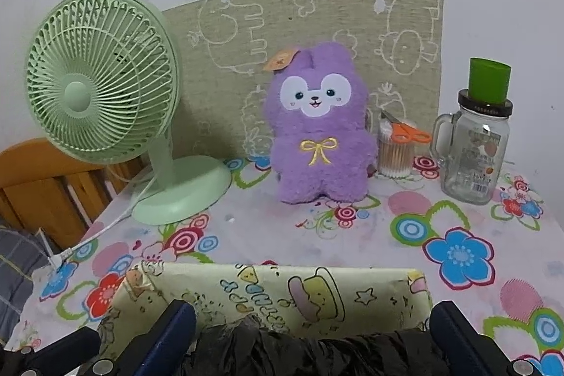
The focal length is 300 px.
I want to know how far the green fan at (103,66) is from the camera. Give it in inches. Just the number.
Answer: 8.5
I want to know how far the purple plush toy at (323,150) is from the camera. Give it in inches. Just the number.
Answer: 14.1
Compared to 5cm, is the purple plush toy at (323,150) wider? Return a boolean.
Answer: true
